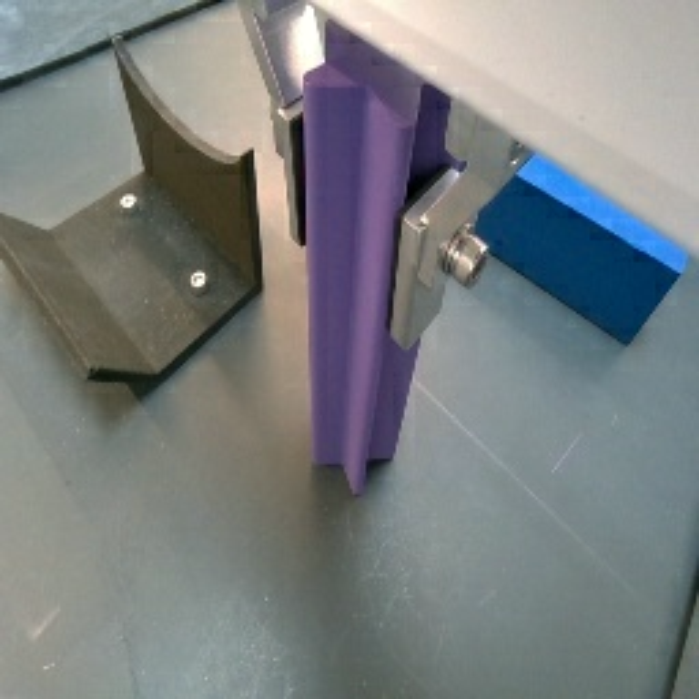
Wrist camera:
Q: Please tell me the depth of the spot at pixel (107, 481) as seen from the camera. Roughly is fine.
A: Approx. 0.20m
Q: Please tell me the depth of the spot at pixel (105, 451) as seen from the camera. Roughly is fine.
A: Approx. 0.21m
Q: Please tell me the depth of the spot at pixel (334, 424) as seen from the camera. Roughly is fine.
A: Approx. 0.19m
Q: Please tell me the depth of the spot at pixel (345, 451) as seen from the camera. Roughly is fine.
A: Approx. 0.20m
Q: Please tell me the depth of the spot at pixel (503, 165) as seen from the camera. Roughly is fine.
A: Approx. 0.09m
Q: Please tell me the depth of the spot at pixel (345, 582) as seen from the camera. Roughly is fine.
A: Approx. 0.19m
